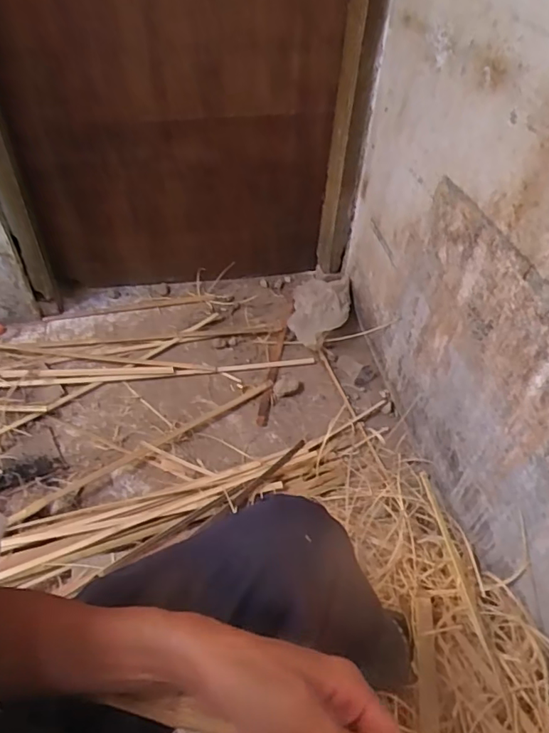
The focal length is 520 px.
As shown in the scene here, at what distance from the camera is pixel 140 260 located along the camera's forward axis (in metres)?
1.503

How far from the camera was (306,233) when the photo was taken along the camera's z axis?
157.1cm

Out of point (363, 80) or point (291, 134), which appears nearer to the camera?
point (363, 80)

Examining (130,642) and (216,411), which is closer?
(130,642)

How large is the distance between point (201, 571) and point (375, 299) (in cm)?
102.1

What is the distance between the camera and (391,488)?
3.574 feet

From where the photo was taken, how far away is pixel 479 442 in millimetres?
962

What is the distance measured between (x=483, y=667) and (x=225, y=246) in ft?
3.950

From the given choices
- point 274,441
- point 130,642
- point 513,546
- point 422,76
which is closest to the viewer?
point 130,642

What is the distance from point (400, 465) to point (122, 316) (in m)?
0.866

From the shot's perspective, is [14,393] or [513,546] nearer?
[513,546]

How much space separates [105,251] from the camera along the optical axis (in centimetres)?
145.1

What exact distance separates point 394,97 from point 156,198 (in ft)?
2.144

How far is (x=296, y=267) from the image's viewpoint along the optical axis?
165.6 centimetres

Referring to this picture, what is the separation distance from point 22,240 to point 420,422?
1.093 m

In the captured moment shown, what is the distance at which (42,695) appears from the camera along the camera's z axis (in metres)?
0.394

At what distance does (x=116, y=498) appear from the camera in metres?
1.111

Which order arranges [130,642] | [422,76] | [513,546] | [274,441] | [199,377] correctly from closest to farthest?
[130,642]
[513,546]
[422,76]
[274,441]
[199,377]

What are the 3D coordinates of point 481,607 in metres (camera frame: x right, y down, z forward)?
(0.351, 0.408, 0.876)

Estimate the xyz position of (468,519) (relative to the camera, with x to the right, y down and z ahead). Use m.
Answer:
(0.388, 0.307, 1.033)

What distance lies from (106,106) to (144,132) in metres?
0.103

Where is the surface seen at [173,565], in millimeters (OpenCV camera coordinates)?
(-103, 202, 524)

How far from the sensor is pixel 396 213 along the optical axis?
1.216 meters
